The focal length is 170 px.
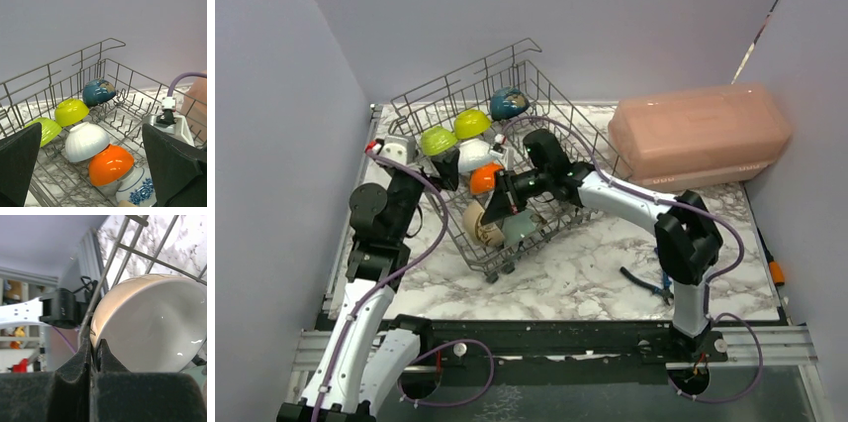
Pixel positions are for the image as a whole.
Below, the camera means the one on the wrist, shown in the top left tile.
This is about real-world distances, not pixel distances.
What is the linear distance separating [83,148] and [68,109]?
0.152 metres

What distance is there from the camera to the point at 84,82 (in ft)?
1.998

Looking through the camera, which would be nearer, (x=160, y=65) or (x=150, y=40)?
(x=150, y=40)

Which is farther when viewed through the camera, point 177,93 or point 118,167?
point 177,93

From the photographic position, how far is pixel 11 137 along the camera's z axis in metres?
0.106

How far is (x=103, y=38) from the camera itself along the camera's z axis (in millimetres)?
595

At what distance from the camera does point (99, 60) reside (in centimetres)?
64.2

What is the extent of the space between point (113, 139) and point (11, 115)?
380 mm

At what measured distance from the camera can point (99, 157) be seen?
37.6 centimetres

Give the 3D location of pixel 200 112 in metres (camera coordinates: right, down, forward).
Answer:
(0.317, 0.031, 0.557)

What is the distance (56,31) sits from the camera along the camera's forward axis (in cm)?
53.4

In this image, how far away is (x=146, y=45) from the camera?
2.168 ft

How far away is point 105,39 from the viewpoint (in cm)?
59.9

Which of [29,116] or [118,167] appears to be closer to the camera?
[118,167]

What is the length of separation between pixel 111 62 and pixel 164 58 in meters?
0.239

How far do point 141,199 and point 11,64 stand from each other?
0.548 metres

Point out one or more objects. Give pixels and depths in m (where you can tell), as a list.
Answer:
- orange bowl [111, 164]: 0.361 m
- dark blue bowl [98, 91]: 0.547 m
- white ribbed bowl [86, 141]: 0.386 m
- blue-patterned bowl [134, 189]: 0.324 m
- yellow-green bowl [71, 111]: 0.492 m
- lime bowl [44, 129]

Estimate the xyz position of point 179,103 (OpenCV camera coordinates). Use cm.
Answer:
(32.7, 0.1, 73.6)
